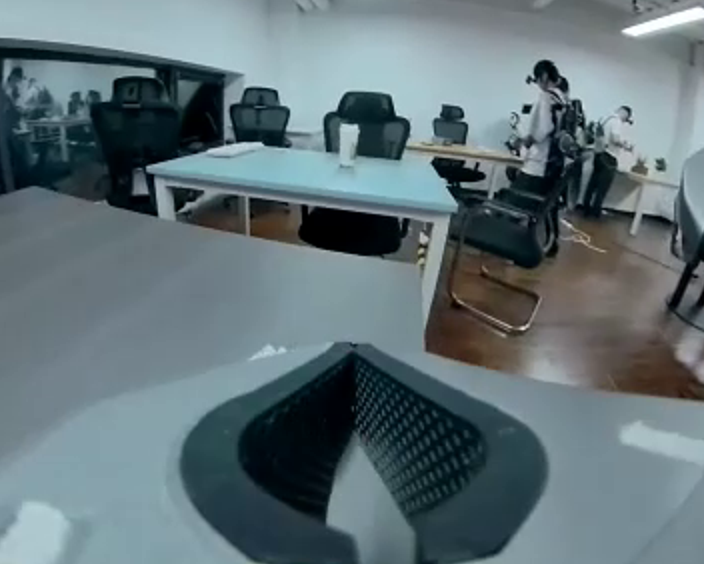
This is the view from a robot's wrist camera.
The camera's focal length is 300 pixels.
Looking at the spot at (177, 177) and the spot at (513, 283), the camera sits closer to the spot at (177, 177).
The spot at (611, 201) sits 3.58 m from the camera.
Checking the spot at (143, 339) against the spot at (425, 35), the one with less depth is the spot at (143, 339).
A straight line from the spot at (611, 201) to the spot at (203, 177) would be 5.13 m long.
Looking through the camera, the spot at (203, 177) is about 0.99 m away.
